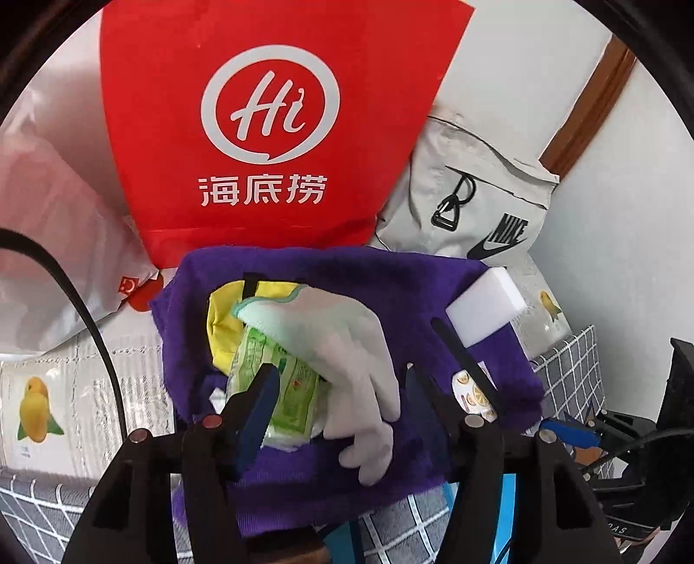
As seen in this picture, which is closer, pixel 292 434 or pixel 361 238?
pixel 292 434

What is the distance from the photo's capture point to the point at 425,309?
0.910ft

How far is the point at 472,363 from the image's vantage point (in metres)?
0.258

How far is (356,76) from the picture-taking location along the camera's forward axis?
118 mm

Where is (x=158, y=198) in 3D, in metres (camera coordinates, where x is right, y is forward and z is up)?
(-0.138, 0.155, 0.077)

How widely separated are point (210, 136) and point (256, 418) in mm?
160

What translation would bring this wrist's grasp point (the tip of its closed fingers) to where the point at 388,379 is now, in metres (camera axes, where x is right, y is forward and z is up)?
(0.033, 0.052, -0.021)

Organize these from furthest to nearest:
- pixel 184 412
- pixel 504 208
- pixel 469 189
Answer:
pixel 504 208
pixel 469 189
pixel 184 412

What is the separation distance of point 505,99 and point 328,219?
39.8cm

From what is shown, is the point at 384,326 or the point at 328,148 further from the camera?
the point at 384,326

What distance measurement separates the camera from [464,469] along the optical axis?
0.199 feet

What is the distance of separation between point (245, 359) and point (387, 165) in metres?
0.175

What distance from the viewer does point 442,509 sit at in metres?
0.174

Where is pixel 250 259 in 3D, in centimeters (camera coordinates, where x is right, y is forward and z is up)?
(-7.7, 21.1, 3.5)

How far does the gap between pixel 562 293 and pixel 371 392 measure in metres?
0.637

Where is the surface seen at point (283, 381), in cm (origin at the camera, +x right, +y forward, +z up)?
(-3.5, 14.9, -4.7)

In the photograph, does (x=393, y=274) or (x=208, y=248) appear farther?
(x=393, y=274)

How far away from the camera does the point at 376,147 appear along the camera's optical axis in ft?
0.564

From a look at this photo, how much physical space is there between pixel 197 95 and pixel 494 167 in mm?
288

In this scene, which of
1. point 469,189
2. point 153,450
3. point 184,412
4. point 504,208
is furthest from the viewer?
point 504,208

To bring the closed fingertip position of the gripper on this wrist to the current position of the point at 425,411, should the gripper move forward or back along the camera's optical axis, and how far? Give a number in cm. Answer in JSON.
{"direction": "back", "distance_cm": 4.0}

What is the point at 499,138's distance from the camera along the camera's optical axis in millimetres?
242

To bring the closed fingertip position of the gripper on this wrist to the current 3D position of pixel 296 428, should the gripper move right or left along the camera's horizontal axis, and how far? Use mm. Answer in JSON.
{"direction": "left", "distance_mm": 26}

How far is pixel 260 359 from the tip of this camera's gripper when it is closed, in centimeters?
5.2

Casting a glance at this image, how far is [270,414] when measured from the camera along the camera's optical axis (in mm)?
100

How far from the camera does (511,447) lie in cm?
6.4

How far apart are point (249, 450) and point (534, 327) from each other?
418 millimetres
